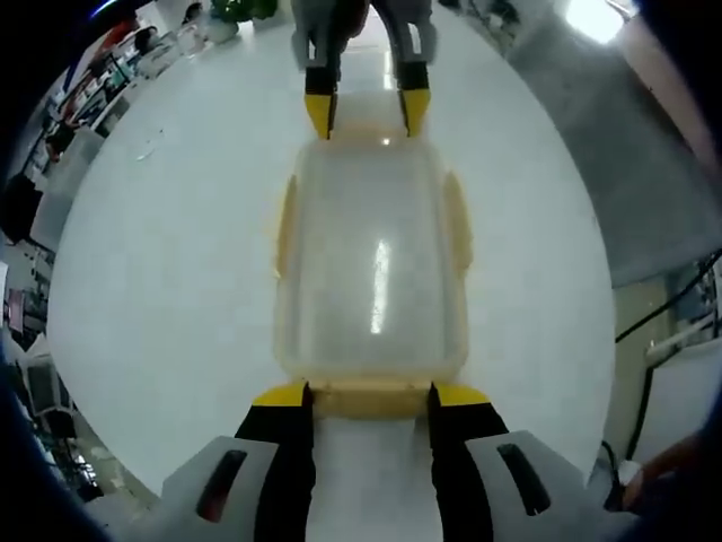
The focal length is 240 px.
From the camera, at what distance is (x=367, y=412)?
108mm

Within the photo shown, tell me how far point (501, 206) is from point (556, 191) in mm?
80

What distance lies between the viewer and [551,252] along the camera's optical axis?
15.1 centimetres

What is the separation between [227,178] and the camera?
0.180m

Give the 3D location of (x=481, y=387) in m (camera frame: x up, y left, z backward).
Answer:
(-0.074, -0.072, -0.128)

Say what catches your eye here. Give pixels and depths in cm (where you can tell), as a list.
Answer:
- side latches [457,220]: 15.2 cm
- clear container [372,271]
- yellow end latch [370,398]: 10.8 cm
- round white table [169,282]: 15.5 cm

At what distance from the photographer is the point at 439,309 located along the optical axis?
0.133m

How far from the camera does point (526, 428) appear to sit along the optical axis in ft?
0.379

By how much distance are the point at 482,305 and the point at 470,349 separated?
29 mm

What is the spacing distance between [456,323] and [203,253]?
0.192m

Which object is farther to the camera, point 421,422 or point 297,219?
point 297,219

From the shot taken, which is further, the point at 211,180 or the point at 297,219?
the point at 211,180

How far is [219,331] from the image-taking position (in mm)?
143

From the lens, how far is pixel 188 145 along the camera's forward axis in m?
0.205

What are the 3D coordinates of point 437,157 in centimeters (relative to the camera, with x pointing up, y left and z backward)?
(9.3, -5.6, -17.6)

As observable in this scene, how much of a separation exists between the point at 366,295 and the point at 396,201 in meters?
0.069

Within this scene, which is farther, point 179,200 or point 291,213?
point 179,200

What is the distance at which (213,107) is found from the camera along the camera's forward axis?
22.6cm
